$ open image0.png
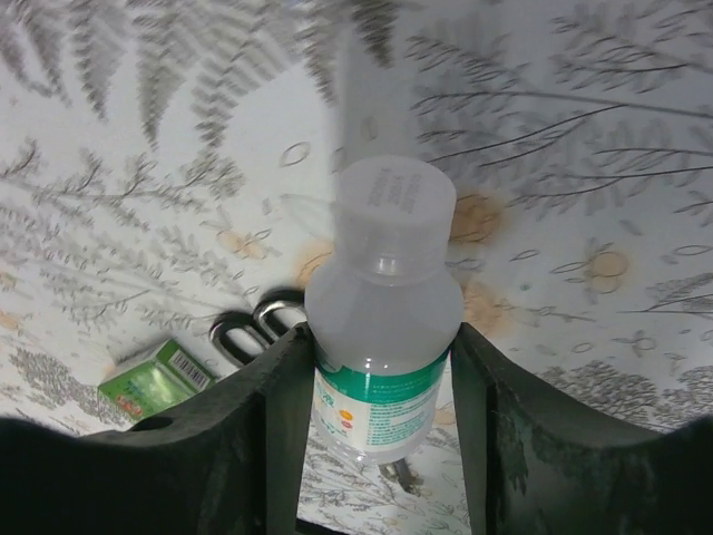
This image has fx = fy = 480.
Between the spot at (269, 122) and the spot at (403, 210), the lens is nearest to the spot at (403, 210).
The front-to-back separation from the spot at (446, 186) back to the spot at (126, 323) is 13 cm.
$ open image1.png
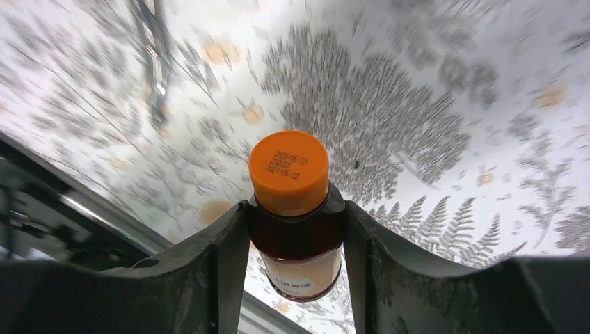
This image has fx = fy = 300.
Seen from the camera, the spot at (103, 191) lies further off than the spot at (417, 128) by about 5 cm.
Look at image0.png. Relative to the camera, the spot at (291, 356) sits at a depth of 11 cm.
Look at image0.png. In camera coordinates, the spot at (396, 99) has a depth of 13 cm.
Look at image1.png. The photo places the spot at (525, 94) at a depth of 19 cm.
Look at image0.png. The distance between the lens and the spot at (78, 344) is 27 cm.
